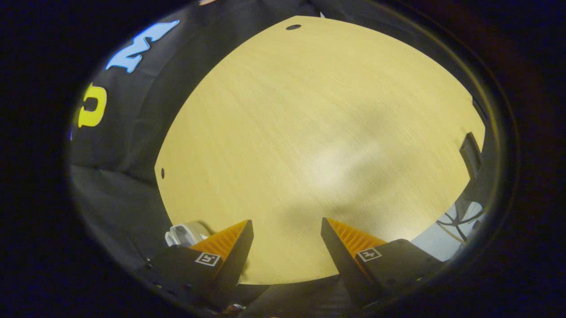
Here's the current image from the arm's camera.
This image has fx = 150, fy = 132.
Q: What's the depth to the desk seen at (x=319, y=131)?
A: 0.21 m
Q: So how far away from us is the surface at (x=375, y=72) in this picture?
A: 0.17 m
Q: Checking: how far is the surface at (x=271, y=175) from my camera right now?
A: 0.23 m
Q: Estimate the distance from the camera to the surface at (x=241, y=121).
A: 0.27 m
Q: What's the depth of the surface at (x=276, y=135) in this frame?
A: 0.23 m
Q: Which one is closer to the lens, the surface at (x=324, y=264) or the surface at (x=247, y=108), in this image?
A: The surface at (x=324, y=264)
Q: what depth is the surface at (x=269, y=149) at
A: 0.24 m
